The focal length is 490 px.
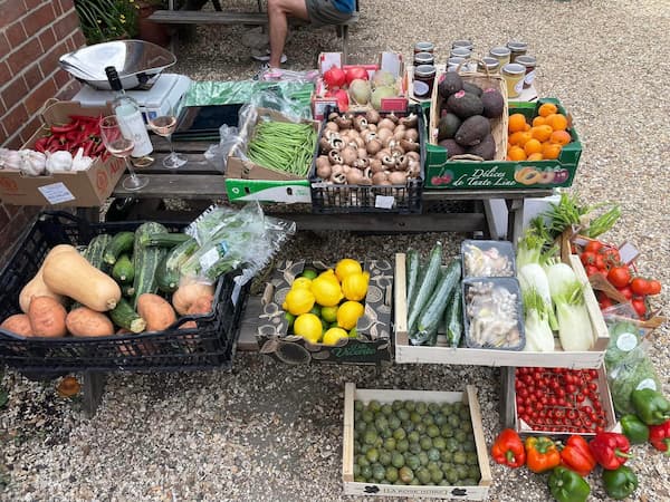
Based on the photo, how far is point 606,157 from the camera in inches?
183

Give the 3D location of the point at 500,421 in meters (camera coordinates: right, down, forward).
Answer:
(0.92, 0.95, 2.74)

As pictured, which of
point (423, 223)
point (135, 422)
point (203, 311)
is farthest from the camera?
point (423, 223)

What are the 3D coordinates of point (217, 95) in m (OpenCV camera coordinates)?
(-0.93, -1.22, 3.86)

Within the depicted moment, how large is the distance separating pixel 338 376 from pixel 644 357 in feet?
5.72

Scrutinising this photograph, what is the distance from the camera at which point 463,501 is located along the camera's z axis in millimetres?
2408

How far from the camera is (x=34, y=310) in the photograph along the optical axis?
90.6 inches

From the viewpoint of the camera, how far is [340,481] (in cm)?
254

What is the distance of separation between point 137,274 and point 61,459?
1.11 meters

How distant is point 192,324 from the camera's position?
231 cm

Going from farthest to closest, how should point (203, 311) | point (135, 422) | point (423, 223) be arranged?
1. point (423, 223)
2. point (135, 422)
3. point (203, 311)

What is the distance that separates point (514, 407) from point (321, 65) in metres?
2.76

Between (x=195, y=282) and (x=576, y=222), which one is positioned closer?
(x=195, y=282)

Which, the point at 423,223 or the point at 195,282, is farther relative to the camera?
the point at 423,223

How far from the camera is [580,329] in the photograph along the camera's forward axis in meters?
2.29

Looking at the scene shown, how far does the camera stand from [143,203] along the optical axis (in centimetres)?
368

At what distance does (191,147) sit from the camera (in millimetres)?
3105

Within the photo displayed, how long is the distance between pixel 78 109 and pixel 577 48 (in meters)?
6.22

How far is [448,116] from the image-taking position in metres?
2.68

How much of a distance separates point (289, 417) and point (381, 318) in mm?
880

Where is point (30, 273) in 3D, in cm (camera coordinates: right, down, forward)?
(-170, 13, 275)

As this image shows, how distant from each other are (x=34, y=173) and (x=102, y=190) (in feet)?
1.10
